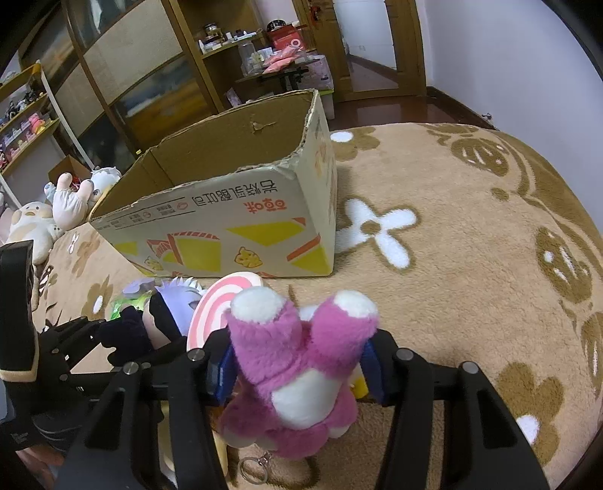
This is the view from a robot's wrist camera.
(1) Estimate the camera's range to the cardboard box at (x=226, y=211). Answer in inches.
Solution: 6 inches
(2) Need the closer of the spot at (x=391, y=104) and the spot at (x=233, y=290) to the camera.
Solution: the spot at (x=233, y=290)
